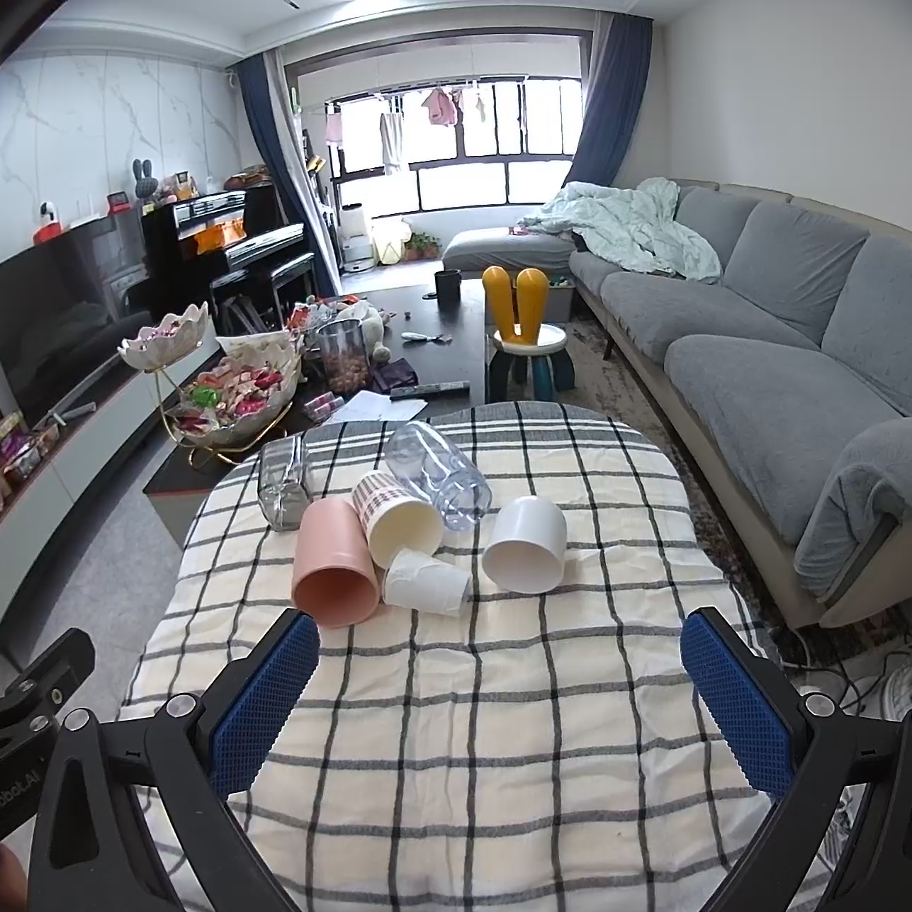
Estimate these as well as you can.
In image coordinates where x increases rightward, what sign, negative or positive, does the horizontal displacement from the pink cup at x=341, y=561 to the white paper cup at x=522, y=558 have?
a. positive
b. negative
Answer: a.
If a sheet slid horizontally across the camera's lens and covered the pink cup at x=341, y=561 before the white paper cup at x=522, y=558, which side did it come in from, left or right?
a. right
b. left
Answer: b.
